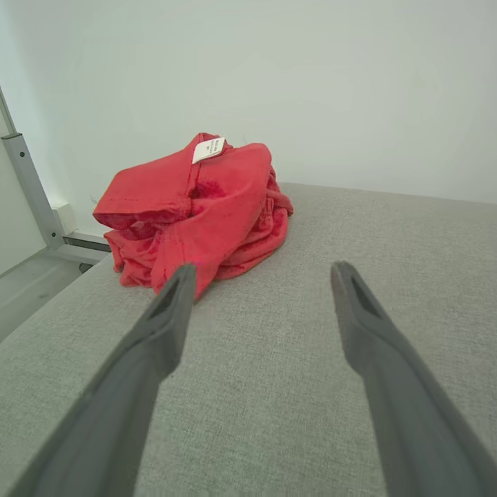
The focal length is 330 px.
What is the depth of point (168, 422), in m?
0.213
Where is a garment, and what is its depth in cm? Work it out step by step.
Position in the image: (193, 210)
Endpoints: (166, 156), (224, 278)
Size in pixels = √((224 − 166)² + (278 − 156)²) = 135 px
True size ≈ 13.6 cm
Depth = focal length × true size / size in pixels = 330 × 13.6 / 135 = 33.2 cm
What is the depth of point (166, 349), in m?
0.082
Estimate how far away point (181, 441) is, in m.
0.204
